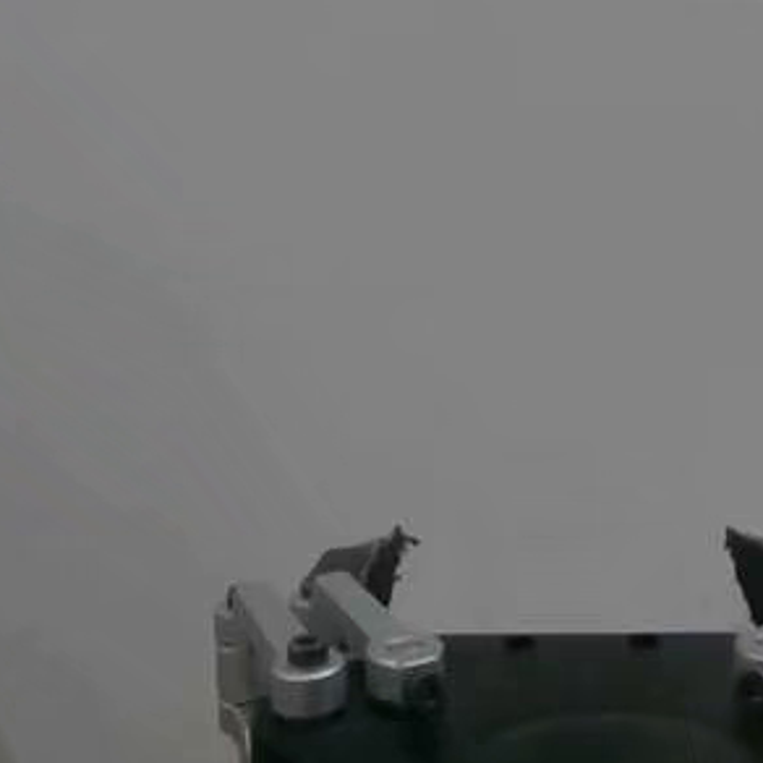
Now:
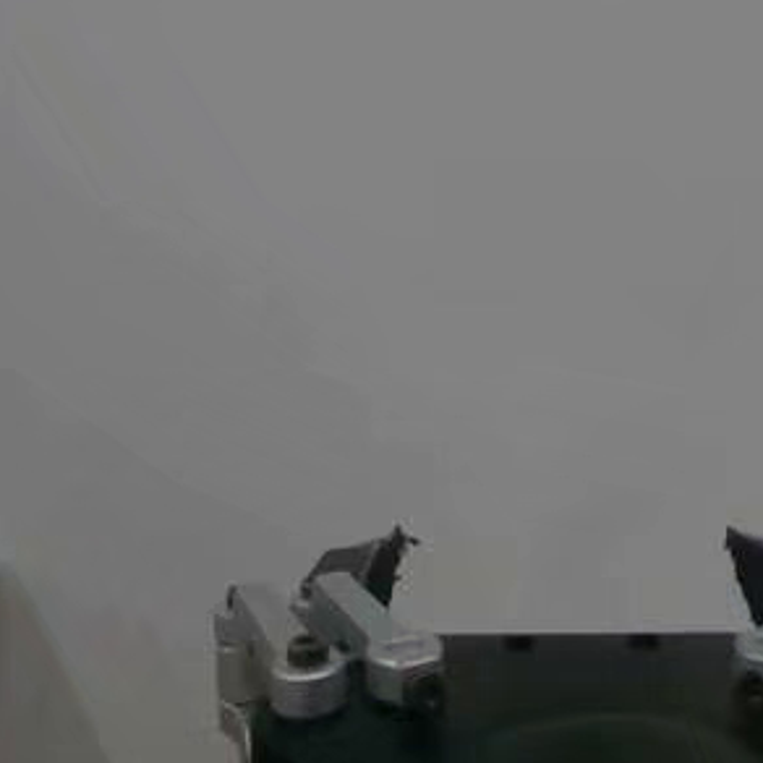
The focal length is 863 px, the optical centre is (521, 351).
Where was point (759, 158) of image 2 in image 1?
[660, 176]
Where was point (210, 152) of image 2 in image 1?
[115, 168]
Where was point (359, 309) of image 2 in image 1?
[269, 324]
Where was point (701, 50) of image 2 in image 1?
[603, 71]
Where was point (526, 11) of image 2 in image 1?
[431, 31]
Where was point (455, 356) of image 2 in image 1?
[366, 371]
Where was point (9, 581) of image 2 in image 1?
out of view
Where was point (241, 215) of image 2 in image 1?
[148, 231]
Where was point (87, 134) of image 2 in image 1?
out of view
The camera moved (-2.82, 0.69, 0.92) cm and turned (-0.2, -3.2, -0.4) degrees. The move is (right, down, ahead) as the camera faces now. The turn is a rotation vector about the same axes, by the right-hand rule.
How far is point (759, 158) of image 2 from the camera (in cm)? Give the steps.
Same point in image 1: (660, 176)
Lens distortion: small
Corrected for the turn = (660, 176) rotated by (0.2, 3.2, 0.4) degrees = (711, 172)
Disparity in x = 711 − 759 = -48 px
Pixels from centre = 711 − 521 = 190 px
Depth = (focal length × move right − pixels from centre × move ahead) / disparity = (863 × (-2.82) − 190 × 0.92) / (-48) = (-2433.66 − 174.8) / (-48) = -2608.46 / (-48) = 54.3 cm
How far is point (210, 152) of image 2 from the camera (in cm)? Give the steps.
Same point in image 1: (115, 168)
Lens distortion: small
Corrected for the turn = (115, 168) rotated by (0.2, 3.2, 0.4) degrees = (173, 167)
Disparity in x = 173 − 210 = -37 px
Pixels from centre = 173 − 521 = -348 px
Depth = (focal length × move right − pixels from centre × move ahead) / disparity = (863 × (-2.82) − (-348) × 0.92) / (-37) = (-2433.66 − (-320.16)) / (-37) = -2113.5 / (-37) = 57.1 cm
